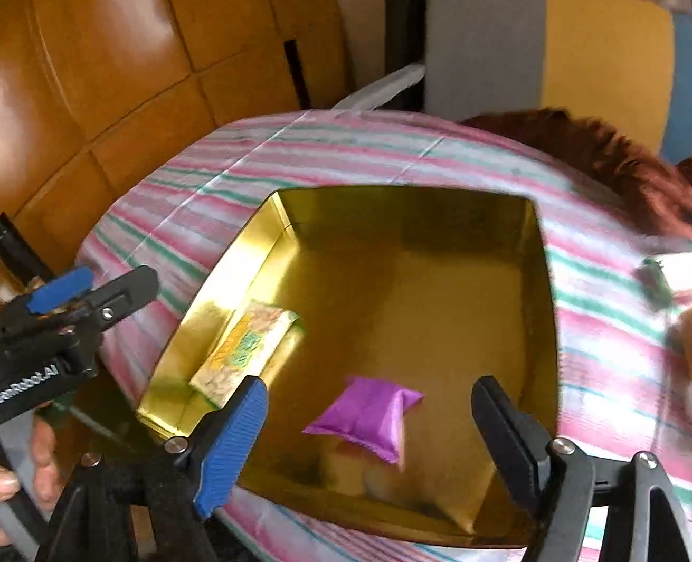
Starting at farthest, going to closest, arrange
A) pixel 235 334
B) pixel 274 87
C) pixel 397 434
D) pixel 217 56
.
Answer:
pixel 274 87 → pixel 217 56 → pixel 235 334 → pixel 397 434

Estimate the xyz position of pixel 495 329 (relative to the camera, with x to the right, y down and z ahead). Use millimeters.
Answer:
(119, 39, 238)

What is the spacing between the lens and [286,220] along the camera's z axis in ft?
1.161

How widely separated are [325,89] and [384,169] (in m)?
0.935

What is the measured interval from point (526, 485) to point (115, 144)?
957mm

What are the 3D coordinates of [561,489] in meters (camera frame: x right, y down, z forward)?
(0.049, 0.048, 0.051)

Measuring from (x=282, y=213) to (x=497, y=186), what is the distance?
256 mm

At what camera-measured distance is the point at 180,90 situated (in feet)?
2.347

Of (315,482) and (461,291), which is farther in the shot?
(461,291)

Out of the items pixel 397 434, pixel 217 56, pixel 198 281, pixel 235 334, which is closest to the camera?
pixel 397 434

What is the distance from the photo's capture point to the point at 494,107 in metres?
0.800

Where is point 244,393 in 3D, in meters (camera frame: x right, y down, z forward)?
(-0.035, 0.037, 0.101)

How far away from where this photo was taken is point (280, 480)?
0.195m

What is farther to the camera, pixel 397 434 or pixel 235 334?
pixel 235 334

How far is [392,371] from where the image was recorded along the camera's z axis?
0.778 ft

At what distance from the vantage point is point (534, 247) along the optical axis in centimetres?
25.3

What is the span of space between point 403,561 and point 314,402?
13.4cm

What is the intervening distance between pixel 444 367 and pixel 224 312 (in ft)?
0.646

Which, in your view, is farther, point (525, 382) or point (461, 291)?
point (461, 291)

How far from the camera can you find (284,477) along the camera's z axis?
197 mm

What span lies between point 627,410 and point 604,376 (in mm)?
35

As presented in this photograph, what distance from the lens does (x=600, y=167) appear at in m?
0.313

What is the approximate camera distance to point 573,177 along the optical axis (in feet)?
1.114
